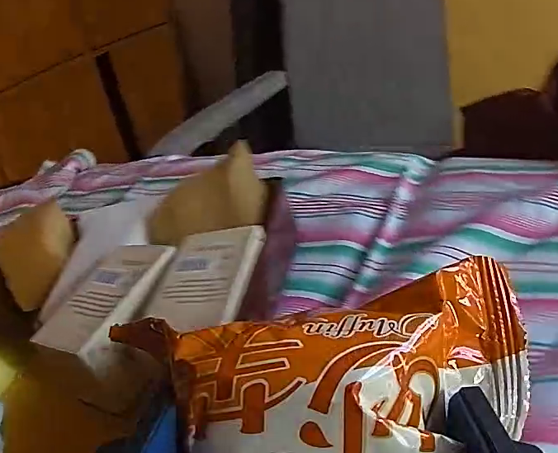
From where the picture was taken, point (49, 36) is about 110.0 cm away.
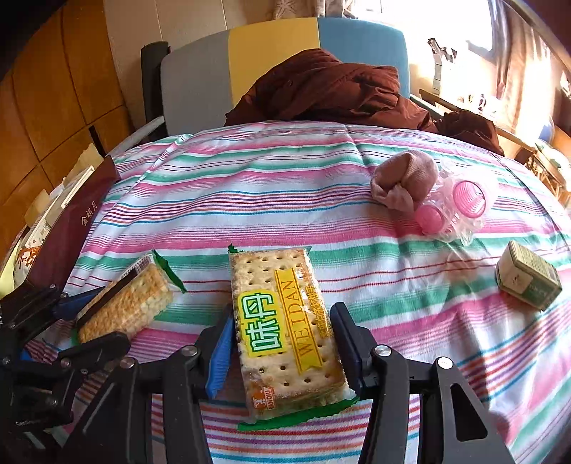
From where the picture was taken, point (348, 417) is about 8.2 cm away.
